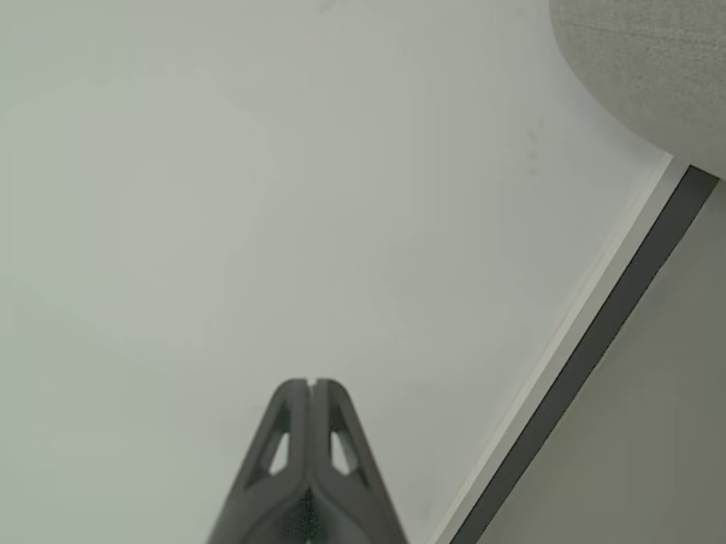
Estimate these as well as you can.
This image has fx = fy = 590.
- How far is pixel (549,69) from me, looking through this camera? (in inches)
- about 22.6 inches
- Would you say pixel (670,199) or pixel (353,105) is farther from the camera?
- pixel (670,199)
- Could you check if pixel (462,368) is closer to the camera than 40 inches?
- yes
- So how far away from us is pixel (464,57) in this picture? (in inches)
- about 21.9 inches
